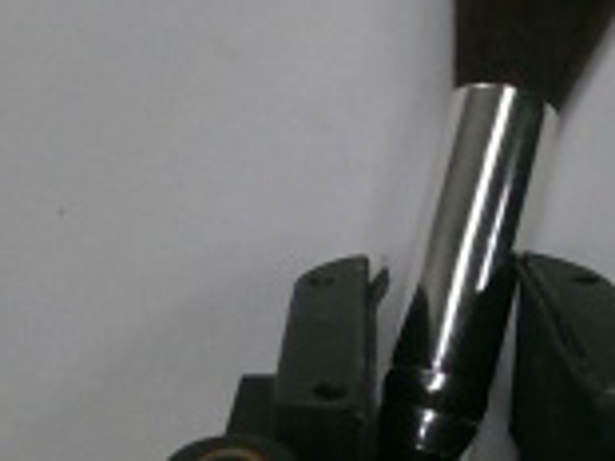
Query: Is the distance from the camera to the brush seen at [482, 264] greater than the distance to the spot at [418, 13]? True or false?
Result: False
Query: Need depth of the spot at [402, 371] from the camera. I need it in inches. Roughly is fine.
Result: 4 inches
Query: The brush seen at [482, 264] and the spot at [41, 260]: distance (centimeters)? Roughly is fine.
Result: 6 centimeters
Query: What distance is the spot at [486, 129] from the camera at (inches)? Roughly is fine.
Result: 4 inches
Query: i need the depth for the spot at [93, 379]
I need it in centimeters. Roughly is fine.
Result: 11 centimeters
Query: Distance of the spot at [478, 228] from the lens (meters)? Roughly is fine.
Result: 0.09 meters
